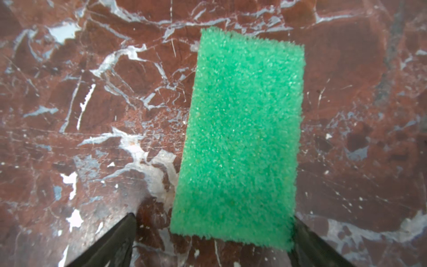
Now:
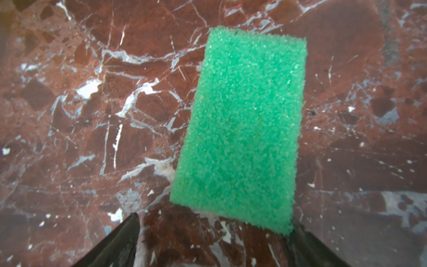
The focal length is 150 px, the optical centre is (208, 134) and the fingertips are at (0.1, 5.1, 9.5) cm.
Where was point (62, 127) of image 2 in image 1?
[25, 67]
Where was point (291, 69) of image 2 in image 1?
[290, 80]
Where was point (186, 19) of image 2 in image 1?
out of view
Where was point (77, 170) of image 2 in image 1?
[35, 120]
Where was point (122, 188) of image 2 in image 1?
[81, 152]
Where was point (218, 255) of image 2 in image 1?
[165, 240]
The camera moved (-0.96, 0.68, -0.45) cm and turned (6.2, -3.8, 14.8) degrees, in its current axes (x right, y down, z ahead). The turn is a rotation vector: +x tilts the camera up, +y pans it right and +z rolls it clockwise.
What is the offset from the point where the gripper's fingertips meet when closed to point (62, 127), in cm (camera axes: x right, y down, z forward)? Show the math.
In image 1: (25, 67)
Lens distortion: small
With the camera's turn undone = (25, 67) rotated by (-6.2, 3.8, -14.8) degrees = (44, 132)
Shift in x = 44 - 62 = -18 px
Pixels from centre = 44 - 208 = -164 px
Depth = (focal length * move right - pixels from centre * move ahead) / shift = (150 * (-0.96) - (-164) * (-0.45)) / (-18) = (-144 - 73.8) / (-18) = -217.8 / (-18) = 12.1 cm
Right of the camera = (x - centre x) * depth / focal length = (62 - 208) * 12.1 / 150 = -11.8 cm
Down from the camera = (y - centre y) * depth / focal length = (127 - 134) * 12.1 / 150 = -0.6 cm
From the fingertips = (right, down, depth) - fingertips = (-11.8, -0.6, 12.1) - (0.1, 5.1, 9.5) = (-11.9, -5.7, 2.6) cm
Is that point where the fingertips would close? no
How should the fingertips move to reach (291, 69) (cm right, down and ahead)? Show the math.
In image 1: (290, 80)
Lens distortion: small
With the camera's turn undone = (290, 80) rotated by (-6.2, 3.8, -14.8) degrees = (285, 76)
Shift in y = 76 - 69 = 7 px, too small to triangulate
Estimated depth ≈ 10.0 cm
Right of the camera ≈ 5.5 cm
Down from the camera ≈ -4.0 cm
From the fingertips = (right, down, depth) - fingertips = (5.5, -4.0, 10.0) - (0.1, 5.1, 9.5) = (5.4, -9.1, 0.5) cm
Is that point where the fingertips would close? no
